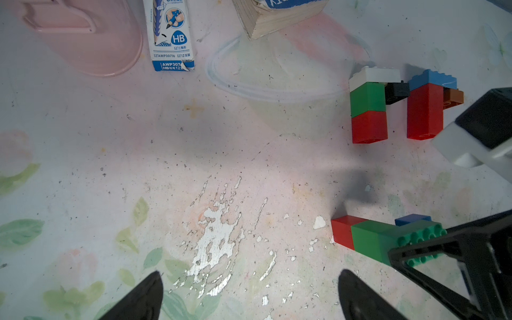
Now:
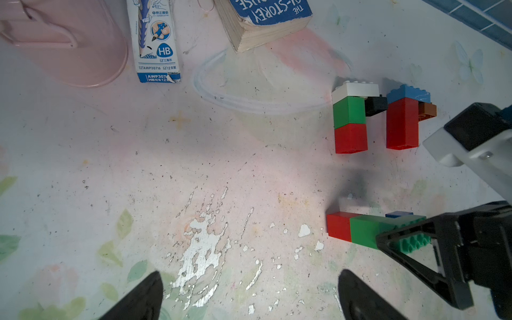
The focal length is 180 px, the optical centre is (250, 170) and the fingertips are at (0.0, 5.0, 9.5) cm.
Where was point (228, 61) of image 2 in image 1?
[241, 48]
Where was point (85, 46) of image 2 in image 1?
[103, 31]
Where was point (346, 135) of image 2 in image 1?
[364, 123]
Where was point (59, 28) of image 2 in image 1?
[79, 12]
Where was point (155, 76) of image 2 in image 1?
[170, 64]
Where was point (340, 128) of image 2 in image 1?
[358, 116]
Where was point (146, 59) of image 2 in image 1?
[161, 47]
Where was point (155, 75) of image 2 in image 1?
[169, 63]
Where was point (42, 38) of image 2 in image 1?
[62, 24]
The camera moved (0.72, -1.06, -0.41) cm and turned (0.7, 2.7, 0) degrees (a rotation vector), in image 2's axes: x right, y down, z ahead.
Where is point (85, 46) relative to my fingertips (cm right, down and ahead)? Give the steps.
Same point in image 1: (103, 31)
Lens distortion: small, but non-square pixels can throw off triangulation
Depth ≈ 15.9 cm
Right of the camera ≈ -14.5 cm
Down from the camera ≈ -10.4 cm
From the fingertips = (right, down, depth) − fingertips = (-14.5, -10.4, 15.9) − (0.0, 5.0, 9.5) = (-14.5, -15.4, 6.4) cm
Between the fingers? no
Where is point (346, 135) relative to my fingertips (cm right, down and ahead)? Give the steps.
Same point in image 1: (364, 123)
Lens distortion: small
With the camera's turn undone = (364, 123) rotated by (-0.7, -2.7, 0) degrees = (352, 127)
Shift in y = 127 − 135 = -8 px, too small to triangulate
Depth ≈ 27.6 cm
Right of the camera ≈ 14.7 cm
Down from the camera ≈ -5.2 cm
From the fingertips = (right, down, depth) − fingertips = (14.7, -5.2, 27.6) − (0.0, 5.0, 9.5) = (14.7, -10.2, 18.1) cm
Between the fingers? no
